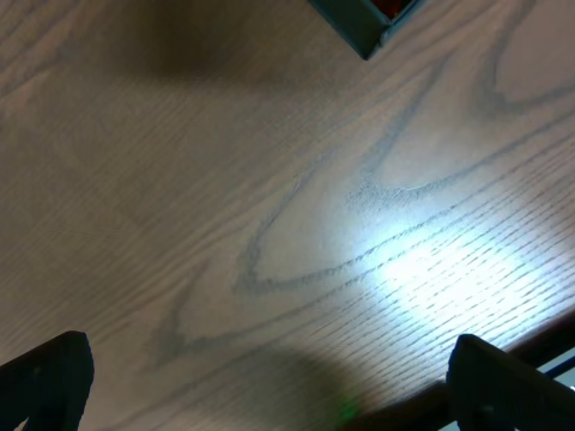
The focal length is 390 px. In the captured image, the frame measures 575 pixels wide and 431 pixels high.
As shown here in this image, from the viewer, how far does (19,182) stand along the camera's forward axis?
295mm

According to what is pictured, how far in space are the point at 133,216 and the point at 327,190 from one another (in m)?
0.150

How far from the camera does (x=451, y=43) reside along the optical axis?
253mm

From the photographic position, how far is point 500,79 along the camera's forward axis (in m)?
0.256

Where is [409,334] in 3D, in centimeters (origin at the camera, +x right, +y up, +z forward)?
(9.3, -9.2, 30.4)

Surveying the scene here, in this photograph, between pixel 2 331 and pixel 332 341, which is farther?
pixel 2 331

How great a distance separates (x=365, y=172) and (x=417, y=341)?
0.138 meters

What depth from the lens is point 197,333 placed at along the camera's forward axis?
31.7 centimetres

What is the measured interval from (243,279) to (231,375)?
88mm

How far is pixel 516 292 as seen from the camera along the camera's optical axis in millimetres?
290

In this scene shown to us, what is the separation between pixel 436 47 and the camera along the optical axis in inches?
9.99

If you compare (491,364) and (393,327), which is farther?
(393,327)

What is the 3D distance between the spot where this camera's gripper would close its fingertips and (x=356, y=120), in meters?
0.206

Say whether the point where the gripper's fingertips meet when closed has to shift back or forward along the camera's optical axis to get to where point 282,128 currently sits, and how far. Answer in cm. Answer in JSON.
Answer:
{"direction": "forward", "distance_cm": 17.8}

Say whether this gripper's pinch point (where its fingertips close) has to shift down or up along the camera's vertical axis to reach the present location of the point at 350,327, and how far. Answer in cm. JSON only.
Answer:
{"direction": "down", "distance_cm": 5.3}

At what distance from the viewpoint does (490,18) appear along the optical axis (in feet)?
0.813

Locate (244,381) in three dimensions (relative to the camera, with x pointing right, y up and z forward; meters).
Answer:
(-0.036, -0.140, 0.325)

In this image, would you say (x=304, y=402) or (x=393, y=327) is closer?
(x=393, y=327)

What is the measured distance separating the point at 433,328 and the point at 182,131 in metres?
0.239

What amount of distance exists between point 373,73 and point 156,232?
0.195 metres

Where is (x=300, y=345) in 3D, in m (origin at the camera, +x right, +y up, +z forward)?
(0.010, -0.104, 0.313)

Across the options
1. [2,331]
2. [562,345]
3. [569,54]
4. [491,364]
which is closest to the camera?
[491,364]

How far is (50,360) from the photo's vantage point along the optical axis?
0.076 m

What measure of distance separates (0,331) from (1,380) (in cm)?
34.5

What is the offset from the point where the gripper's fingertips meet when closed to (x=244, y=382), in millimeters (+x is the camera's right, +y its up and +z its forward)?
(-30, -107, 230)

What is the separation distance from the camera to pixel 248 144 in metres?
0.277

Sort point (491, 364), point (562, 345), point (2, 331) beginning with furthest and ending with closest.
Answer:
1. point (2, 331)
2. point (562, 345)
3. point (491, 364)
